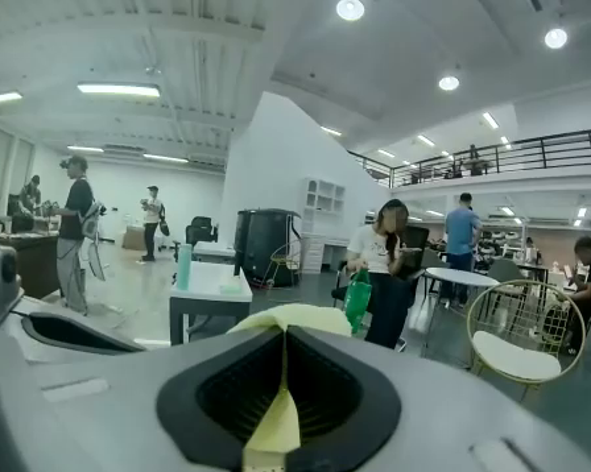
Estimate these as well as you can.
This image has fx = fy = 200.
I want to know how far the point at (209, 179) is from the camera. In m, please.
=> 5.01
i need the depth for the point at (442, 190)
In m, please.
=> 4.94
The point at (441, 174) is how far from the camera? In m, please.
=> 5.23
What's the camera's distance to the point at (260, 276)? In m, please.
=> 2.56
